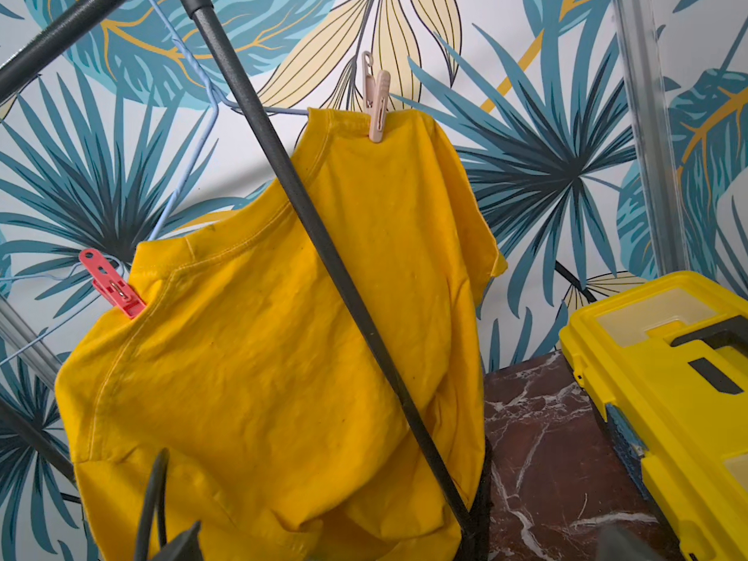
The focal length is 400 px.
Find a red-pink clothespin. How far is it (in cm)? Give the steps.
Location: (110, 283)
Edge pixels: (81, 251), (137, 315)
Apparent size = √((137 − 81)² + (315 − 251)²) = 85 px
Actual size ≈ 5.6 cm
Distance = focal length × actual size ÷ apparent size = 400 × 5.6 ÷ 85 = 26.4 cm
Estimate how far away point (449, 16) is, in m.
0.56
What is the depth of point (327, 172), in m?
0.36
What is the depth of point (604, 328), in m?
0.44
